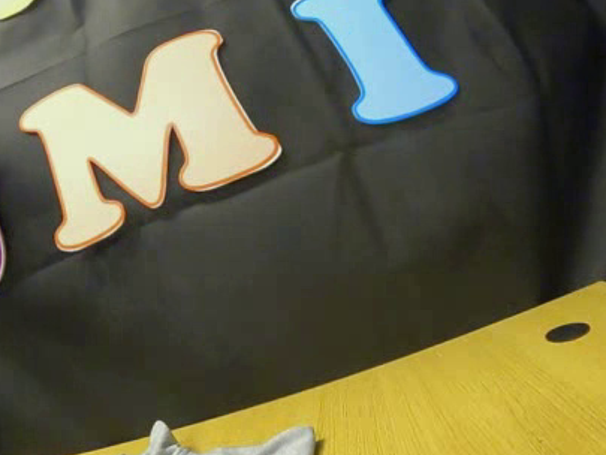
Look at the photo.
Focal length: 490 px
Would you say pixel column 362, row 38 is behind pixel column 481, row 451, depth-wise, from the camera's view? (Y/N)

Y.

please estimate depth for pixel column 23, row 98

732 mm.

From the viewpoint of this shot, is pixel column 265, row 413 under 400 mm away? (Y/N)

N.

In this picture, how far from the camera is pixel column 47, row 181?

715 mm.

